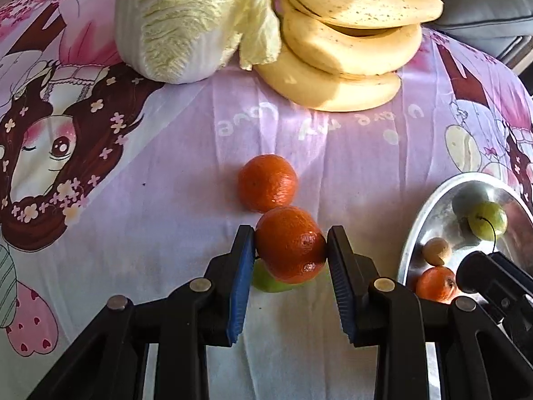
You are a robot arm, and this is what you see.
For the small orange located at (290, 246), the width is 28 mm.
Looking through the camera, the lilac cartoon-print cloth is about 171 mm away.
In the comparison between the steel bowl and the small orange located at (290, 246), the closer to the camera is the small orange.
